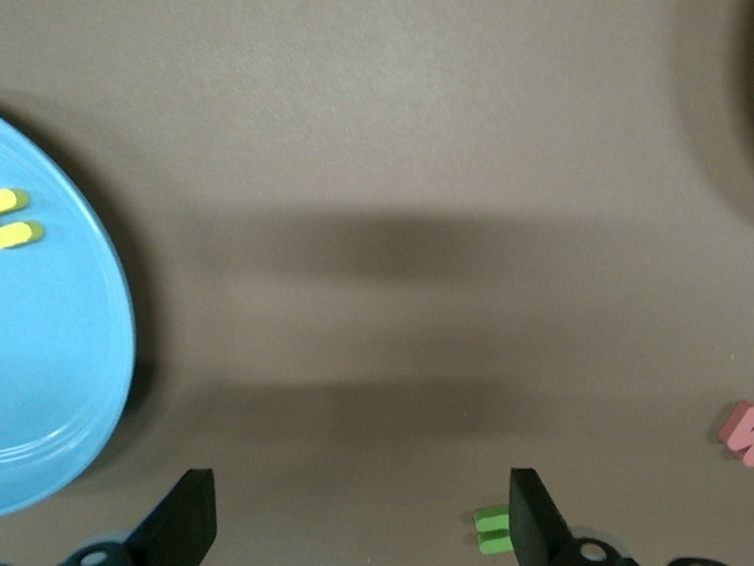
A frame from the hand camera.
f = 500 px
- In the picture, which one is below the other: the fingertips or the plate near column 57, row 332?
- In the picture, the fingertips are below the plate near column 57, row 332.
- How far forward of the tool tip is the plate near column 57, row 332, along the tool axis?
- 6.9 cm or so.
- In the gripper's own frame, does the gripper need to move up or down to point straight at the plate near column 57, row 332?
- The gripper should go up.
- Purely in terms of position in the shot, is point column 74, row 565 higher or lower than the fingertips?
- In the shot, point column 74, row 565 appears lower than the fingertips.
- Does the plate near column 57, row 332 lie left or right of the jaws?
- Pretty sure it's left.
